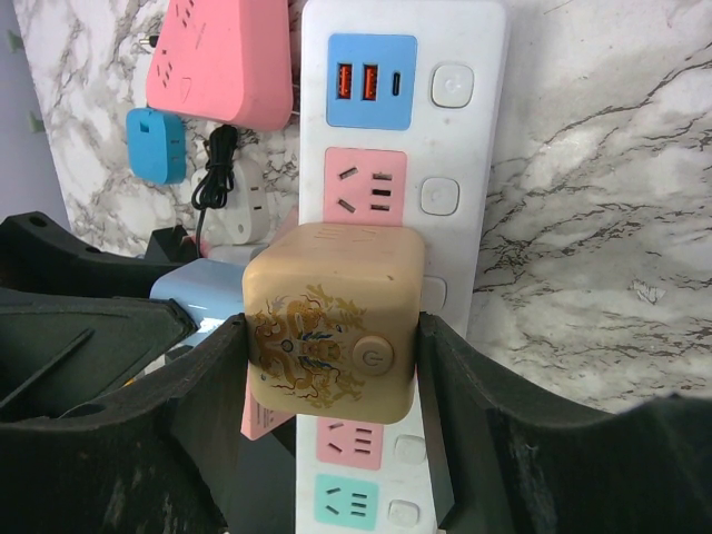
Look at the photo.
How far is the point at (x=464, y=327) from where the picture was taken? Answer in a sentence.
I'd estimate 18.8 centimeters.
How do the point at (x=626, y=29) and the beige plug at (x=334, y=300) compare, which is closer to the camera? Answer in a sentence.
The nearer one is the beige plug at (x=334, y=300).
how far apart the point at (x=258, y=276) and the beige plug at (x=334, y=300)
Tell me briefly.
Approximately 2.5 centimeters.
The point at (x=338, y=347) is how far from the camera? Answer in a sentence.
The point at (x=338, y=347) sits about 13.8 centimeters away.
distance camera the point at (x=554, y=188)
Tell me briefly.
Looks like 18.0 centimeters.
Camera-wise, the point at (x=258, y=276) or the point at (x=576, y=374), which is closer? Tell me briefly.
The point at (x=258, y=276), by the look of it.
